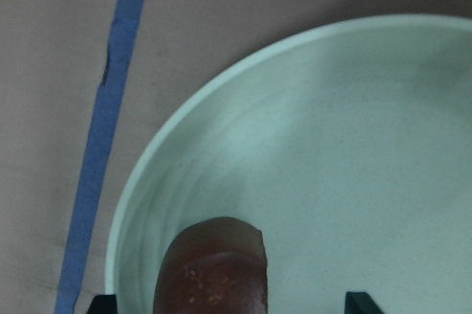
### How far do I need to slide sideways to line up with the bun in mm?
7 left

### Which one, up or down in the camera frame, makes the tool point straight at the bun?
up

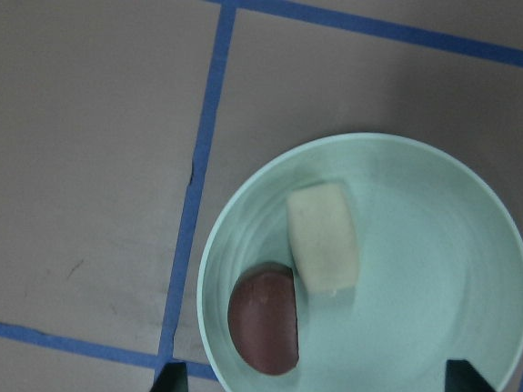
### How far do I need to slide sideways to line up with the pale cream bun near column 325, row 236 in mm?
15 right

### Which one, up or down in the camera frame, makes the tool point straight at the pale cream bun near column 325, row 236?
up

